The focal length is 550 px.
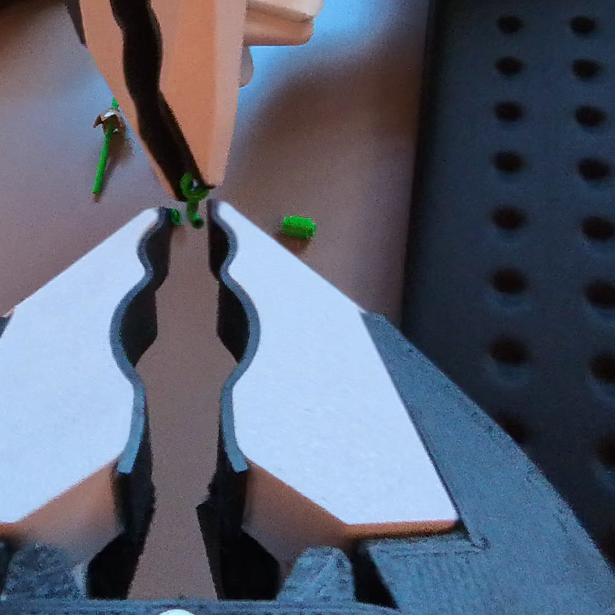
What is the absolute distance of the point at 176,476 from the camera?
17.6 cm

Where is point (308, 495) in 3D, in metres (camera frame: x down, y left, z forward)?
(0.022, 0.001, 0.070)

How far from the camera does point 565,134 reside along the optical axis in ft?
0.642

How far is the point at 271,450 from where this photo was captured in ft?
0.245

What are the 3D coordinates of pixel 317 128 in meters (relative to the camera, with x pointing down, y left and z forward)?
(-0.075, -0.002, 0.231)

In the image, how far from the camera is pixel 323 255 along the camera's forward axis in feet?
0.677

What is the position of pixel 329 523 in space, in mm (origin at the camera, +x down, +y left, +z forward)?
(25, -2, 68)

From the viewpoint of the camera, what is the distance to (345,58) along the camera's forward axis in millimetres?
246

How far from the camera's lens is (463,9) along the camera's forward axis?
0.729 feet

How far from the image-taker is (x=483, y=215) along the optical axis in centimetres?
18.4

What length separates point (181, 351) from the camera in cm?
19.3

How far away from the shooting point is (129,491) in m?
0.072
